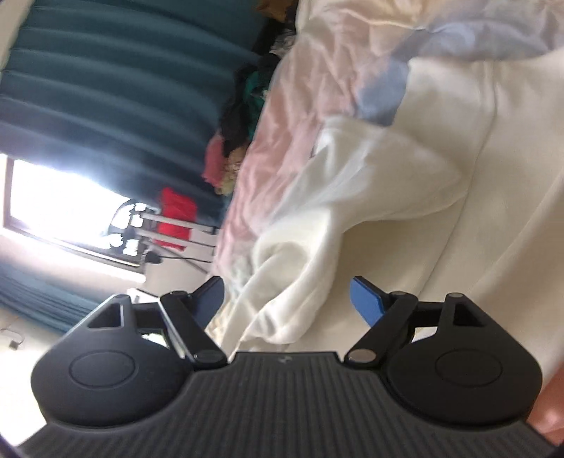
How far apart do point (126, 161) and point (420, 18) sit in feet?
5.361

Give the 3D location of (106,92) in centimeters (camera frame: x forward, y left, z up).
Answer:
(118.0, 110.6, 78.5)

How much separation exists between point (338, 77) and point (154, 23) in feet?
4.983

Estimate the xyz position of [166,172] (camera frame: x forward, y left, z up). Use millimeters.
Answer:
(1490, 742, 293)

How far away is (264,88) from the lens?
1.080 m

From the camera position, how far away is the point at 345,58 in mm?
368

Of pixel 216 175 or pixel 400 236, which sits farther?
pixel 216 175

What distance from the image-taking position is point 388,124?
27.3 centimetres

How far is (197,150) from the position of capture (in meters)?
1.526

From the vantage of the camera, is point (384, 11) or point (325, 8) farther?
point (325, 8)

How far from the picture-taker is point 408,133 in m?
0.226

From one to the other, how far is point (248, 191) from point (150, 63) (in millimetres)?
1348

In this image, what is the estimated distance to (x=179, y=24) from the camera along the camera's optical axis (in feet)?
3.839

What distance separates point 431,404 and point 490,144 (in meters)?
0.195

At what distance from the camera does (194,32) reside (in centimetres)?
122.4

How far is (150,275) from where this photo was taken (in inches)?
69.26

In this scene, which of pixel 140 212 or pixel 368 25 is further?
pixel 140 212
